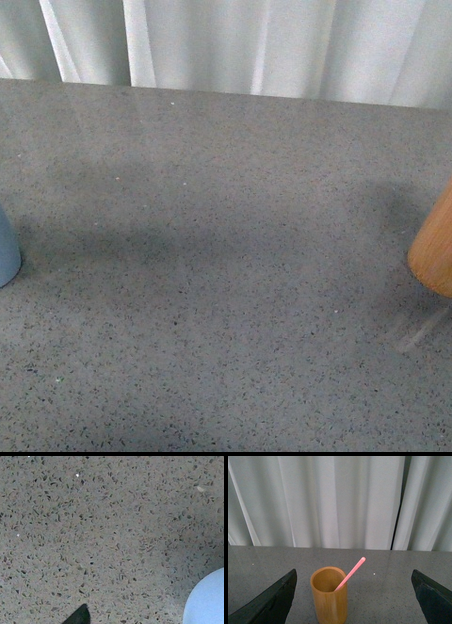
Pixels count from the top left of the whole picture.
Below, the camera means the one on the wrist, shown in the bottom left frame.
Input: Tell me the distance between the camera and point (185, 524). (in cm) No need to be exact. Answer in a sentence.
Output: Point (185, 524) sits about 16 cm away.
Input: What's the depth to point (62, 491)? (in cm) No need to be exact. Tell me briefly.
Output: Approximately 17 cm.
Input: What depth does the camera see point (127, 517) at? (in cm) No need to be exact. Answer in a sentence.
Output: I'd say 16 cm.
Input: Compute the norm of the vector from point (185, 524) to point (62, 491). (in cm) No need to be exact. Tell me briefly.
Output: ~8 cm
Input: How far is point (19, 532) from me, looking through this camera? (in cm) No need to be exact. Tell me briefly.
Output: Looks like 17 cm.
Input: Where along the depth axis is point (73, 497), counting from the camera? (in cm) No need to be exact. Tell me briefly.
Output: Close to 17 cm.
